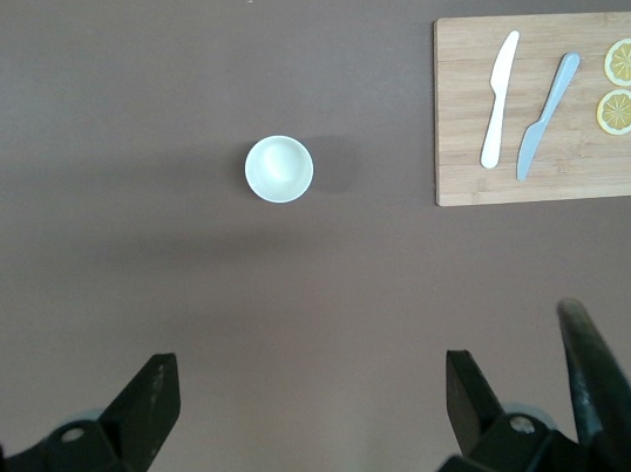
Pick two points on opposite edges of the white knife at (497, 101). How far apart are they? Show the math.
Actual size ≈ 16.8 cm
Edges: (486, 168), (508, 35)
Size in pixels = √((508 - 486)² + (168 - 35)²) = 135 px
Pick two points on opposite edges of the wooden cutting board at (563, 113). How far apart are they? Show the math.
Actual size ≈ 23.7 cm
Edges: (560, 14), (566, 197)
Size in pixels = √((566 - 560)² + (197 - 14)²) = 183 px
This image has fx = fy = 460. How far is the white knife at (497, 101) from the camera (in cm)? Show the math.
Distance = focal length · actual size / size in pixels = 460 · 16.8 / 135 = 57.2 cm
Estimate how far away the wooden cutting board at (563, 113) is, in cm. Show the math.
Distance = focal length · actual size / size in pixels = 460 · 23.7 / 183 = 59.6 cm
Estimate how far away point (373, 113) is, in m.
0.585
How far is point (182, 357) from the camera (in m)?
0.628
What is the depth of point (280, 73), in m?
0.571
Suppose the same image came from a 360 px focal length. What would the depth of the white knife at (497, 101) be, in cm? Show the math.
Distance = focal length · actual size / size in pixels = 360 · 16.8 / 135 = 44.8 cm
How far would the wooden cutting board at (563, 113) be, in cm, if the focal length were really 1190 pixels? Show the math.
Distance = focal length · actual size / size in pixels = 1190 · 23.7 / 183 = 154.1 cm
